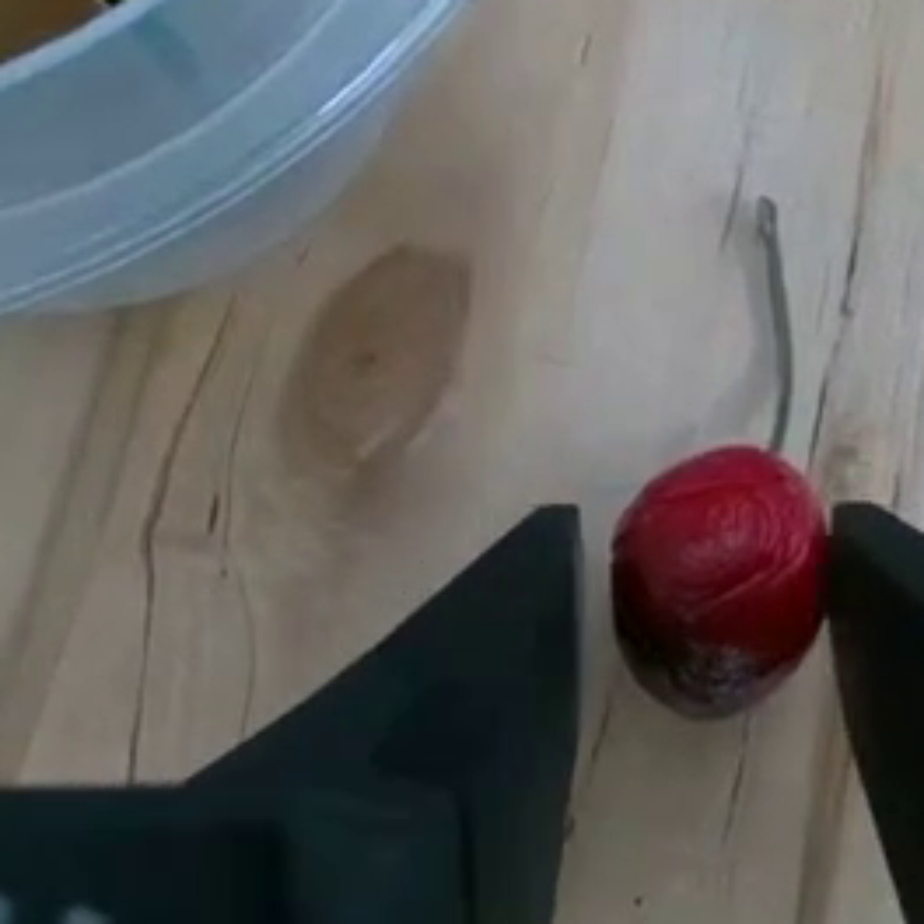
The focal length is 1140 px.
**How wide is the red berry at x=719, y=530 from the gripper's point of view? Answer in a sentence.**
The breadth of the red berry at x=719, y=530 is about 1.8 centimeters.

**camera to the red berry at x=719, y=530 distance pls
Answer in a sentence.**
The distance between the lens and the red berry at x=719, y=530 is 9.8 centimeters.

